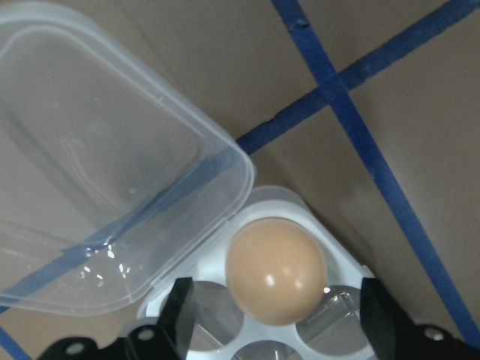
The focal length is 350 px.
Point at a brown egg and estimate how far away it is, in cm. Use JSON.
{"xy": [275, 270], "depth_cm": 13.1}
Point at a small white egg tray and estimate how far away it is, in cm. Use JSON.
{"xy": [268, 202], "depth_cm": 14.9}
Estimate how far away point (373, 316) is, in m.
0.13
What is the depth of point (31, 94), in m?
0.17
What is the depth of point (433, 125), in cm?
16.9
